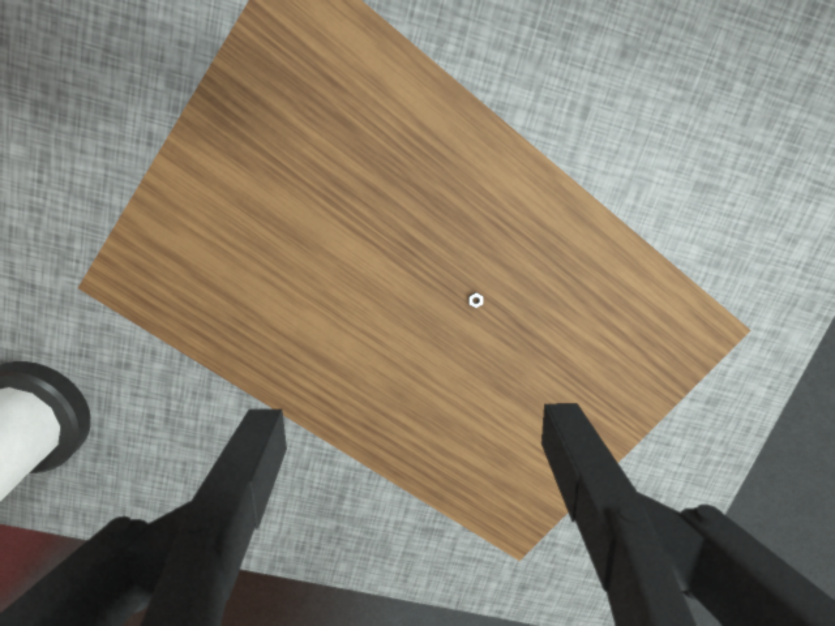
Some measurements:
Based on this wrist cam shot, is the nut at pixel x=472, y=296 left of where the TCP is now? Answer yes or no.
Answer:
No
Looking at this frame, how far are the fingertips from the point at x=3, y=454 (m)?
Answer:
0.345
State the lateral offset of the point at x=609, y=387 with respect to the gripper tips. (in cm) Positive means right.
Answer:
+16.2
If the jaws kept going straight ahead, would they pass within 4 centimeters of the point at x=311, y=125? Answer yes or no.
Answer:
No
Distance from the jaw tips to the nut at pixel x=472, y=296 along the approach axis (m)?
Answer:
0.256
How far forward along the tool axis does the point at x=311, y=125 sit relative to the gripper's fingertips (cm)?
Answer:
26.2
